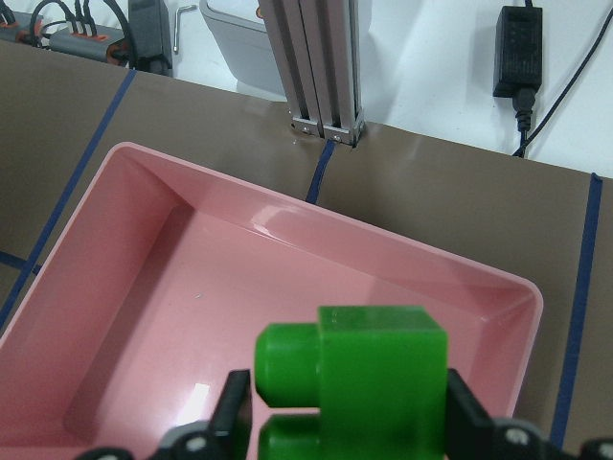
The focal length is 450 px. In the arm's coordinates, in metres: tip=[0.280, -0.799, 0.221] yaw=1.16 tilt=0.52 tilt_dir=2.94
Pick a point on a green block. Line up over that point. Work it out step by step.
Green block: pixel (369, 364)
Spot straight below the gripper: (341, 390)
Gap right in the image ≈ 0.011 m
Gap up in the image ≈ 0.006 m
Image right, in the arm's axes = (cos(yaw), sin(yaw)) = (cos(1.16), sin(1.16)) = (0.399, 0.917)
Image up, in the arm's axes = (-sin(yaw), cos(yaw)) = (-0.917, 0.399)
Move = gap right · image right + gap up · image up = 0.011 · (0.399, 0.917) + 0.006 · (-0.917, 0.399) = (-0.001, 0.012) m
Target = tip + move = (0.280, -0.799) + (-0.001, 0.012) = (0.279, -0.787) m
Length of the move = √((-0.001)² + 0.012²) = 0.012 m
Lined up to begin with (within 0.02 m)? 0.012 < 0.02, so yes
